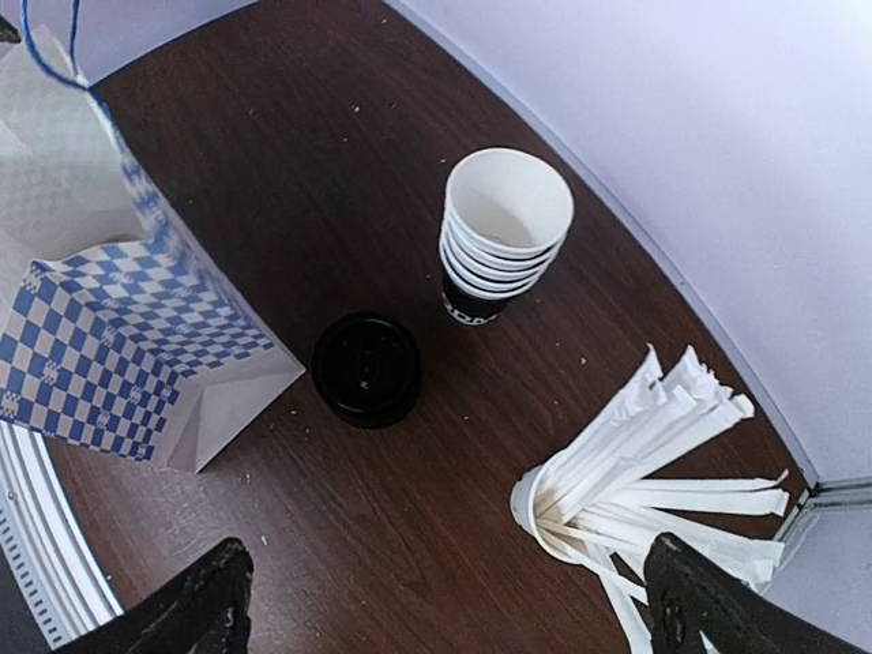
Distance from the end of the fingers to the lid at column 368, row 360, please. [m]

approximately 0.300 metres

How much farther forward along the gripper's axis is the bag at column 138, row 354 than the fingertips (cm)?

approximately 15.7 centimetres

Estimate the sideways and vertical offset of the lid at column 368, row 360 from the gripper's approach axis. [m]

0.065 metres to the left, 0.095 metres down

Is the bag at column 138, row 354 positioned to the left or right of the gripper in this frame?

left

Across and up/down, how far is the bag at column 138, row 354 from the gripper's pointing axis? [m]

0.195 metres to the left, 0.031 metres down

